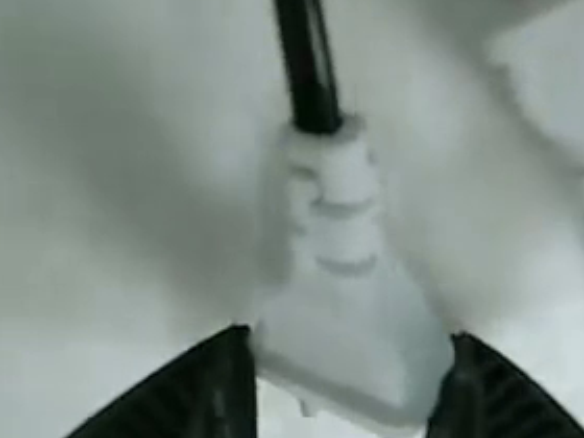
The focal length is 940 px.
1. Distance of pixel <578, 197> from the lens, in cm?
10.8 cm
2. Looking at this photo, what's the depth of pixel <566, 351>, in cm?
12.2 cm
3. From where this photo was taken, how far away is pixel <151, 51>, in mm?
104 mm
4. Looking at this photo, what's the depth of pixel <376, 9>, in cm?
9.8 cm
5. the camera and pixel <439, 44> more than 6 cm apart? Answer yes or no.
Yes
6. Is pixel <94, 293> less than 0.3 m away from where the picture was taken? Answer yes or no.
Yes
